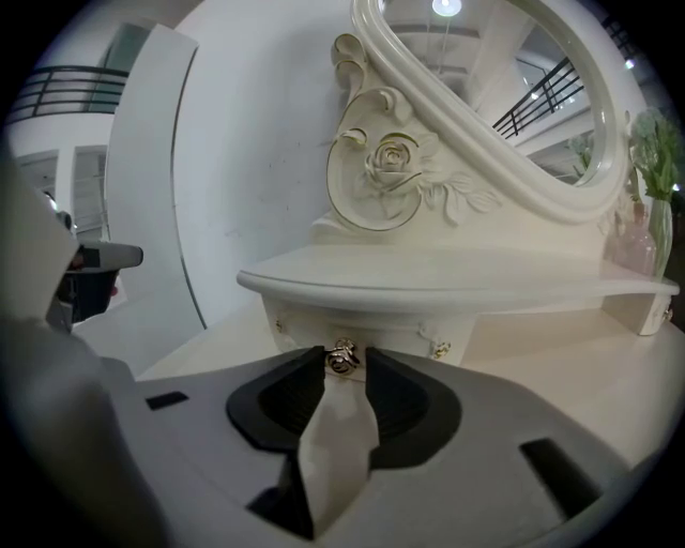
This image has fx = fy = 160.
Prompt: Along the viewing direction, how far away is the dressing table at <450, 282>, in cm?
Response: It's roughly 7.5 cm from the lens.

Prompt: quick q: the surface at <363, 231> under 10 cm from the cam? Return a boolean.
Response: false

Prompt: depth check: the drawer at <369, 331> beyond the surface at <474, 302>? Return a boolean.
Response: true

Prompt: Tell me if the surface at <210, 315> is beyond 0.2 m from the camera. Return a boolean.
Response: true

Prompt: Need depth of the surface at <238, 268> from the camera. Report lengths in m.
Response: It's about 0.367 m away.

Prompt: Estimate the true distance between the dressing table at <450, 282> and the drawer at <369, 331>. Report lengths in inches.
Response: It comes to 2.3 in.

